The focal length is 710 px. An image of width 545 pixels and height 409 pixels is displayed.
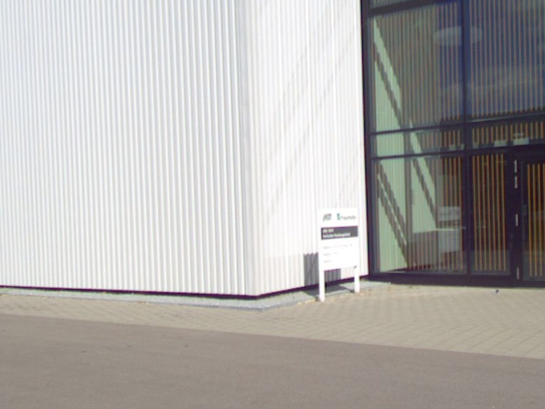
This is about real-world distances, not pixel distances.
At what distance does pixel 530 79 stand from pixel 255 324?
6791 mm

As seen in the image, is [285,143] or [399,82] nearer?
[285,143]

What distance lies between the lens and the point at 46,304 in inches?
519

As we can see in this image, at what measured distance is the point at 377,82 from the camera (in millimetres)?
14649

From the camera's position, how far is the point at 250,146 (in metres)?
11.5

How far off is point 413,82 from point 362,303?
6985mm

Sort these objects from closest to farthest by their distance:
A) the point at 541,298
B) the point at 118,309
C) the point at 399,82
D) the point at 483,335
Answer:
the point at 483,335 → the point at 541,298 → the point at 118,309 → the point at 399,82

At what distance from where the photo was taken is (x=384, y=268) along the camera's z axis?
14.7m

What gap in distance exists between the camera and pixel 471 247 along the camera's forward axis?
13236 millimetres

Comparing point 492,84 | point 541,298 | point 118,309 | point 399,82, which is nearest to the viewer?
point 541,298

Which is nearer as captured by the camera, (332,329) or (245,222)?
(332,329)

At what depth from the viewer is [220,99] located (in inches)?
467

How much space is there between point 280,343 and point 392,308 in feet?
9.65

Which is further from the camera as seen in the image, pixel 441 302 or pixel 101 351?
pixel 441 302

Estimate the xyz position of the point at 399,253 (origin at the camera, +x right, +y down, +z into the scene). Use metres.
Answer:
(2.89, 1.07, 15.86)

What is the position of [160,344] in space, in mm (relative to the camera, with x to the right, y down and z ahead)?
(-1334, 1643, 8482)

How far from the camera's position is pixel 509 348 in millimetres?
7337

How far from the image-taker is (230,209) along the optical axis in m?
11.7

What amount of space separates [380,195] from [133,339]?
7569mm

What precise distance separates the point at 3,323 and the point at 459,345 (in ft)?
23.5

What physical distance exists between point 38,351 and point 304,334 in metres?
3.19

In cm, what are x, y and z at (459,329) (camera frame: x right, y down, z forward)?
(229, 147, 855)

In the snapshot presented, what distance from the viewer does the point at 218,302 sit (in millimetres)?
11729
